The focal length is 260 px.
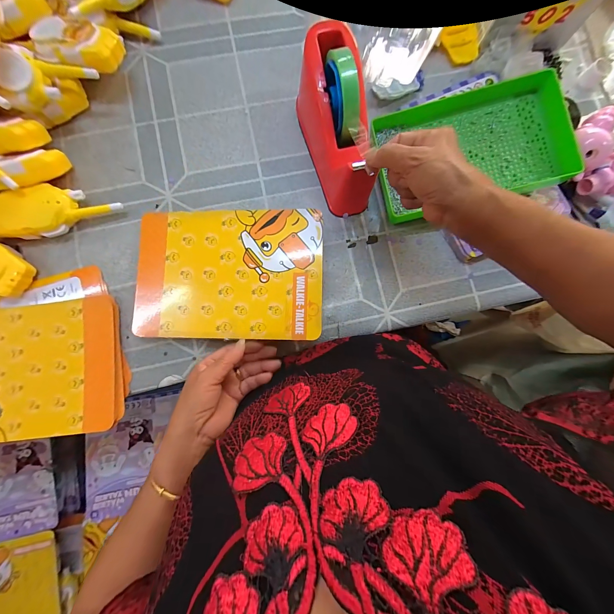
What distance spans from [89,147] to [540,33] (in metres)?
0.706

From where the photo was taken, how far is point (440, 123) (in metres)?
0.390

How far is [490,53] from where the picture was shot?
411 mm

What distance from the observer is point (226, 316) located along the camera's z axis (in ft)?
1.110

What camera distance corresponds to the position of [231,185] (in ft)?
1.286

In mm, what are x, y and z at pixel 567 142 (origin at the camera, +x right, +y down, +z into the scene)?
(347, -218, 350)

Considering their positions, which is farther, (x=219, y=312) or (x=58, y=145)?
(x=58, y=145)

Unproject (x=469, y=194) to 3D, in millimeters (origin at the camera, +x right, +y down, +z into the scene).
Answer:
(140, -97, 228)

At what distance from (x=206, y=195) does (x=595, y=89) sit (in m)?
0.654

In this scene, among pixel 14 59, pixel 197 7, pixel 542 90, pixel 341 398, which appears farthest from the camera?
pixel 197 7

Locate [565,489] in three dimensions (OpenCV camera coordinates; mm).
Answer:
(134, 95, 137)

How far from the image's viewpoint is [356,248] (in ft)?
1.280

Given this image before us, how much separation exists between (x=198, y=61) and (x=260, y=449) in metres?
0.544

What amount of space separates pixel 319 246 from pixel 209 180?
0.202m

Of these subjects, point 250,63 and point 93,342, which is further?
point 250,63

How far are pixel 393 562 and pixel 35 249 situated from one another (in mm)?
529

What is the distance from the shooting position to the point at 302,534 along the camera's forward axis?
158 mm

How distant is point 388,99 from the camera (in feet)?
1.331

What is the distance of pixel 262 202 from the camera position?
391 mm

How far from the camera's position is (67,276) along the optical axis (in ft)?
1.207

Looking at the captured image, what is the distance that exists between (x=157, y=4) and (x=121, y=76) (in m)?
0.131

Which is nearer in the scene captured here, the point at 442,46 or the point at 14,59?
the point at 14,59

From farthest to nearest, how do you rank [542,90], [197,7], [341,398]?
[197,7] → [542,90] → [341,398]
